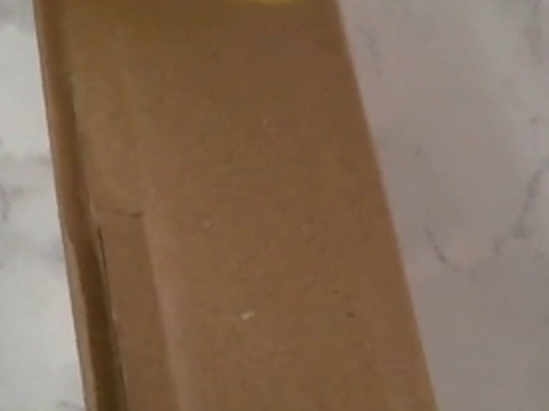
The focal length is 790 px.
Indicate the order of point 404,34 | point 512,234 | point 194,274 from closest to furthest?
point 194,274, point 512,234, point 404,34

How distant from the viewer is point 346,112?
0.465ft

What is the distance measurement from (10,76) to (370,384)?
23.9 centimetres

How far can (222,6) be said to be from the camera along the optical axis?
0.15 metres

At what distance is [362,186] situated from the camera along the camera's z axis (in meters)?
0.14

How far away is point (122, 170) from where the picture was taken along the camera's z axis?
0.13 metres

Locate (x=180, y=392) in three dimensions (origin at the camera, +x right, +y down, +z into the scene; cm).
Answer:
(-1.4, 2.8, 12.0)

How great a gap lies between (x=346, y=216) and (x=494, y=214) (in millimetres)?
188

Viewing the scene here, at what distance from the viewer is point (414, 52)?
32.8 cm

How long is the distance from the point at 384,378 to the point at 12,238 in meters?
0.20

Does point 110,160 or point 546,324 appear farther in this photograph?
point 546,324

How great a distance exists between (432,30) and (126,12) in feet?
0.70

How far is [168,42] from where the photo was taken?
0.14 m

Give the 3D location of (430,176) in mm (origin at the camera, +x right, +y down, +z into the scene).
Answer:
(62, -11, 311)

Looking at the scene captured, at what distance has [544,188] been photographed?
31.1 cm

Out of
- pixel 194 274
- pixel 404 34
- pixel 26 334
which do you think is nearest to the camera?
pixel 194 274

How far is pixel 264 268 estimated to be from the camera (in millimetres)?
129

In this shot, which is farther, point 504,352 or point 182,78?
point 504,352

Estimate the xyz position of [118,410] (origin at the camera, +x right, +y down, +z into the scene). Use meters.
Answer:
(-0.023, 0.031, 0.118)

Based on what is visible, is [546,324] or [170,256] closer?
[170,256]

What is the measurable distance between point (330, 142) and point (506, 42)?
0.22 metres

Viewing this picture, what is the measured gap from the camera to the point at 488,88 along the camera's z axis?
1.065 feet

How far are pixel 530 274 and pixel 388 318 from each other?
0.19 meters
